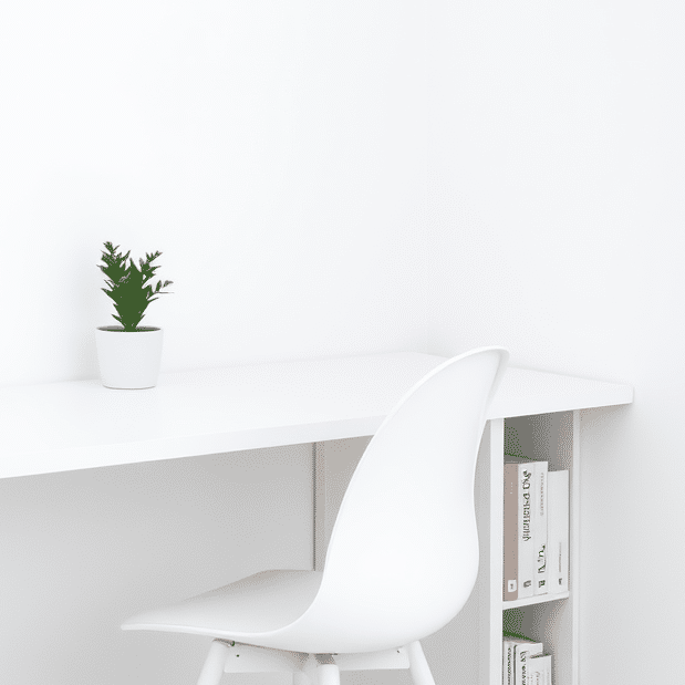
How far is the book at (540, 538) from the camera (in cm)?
270.3
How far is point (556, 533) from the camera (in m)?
2.725
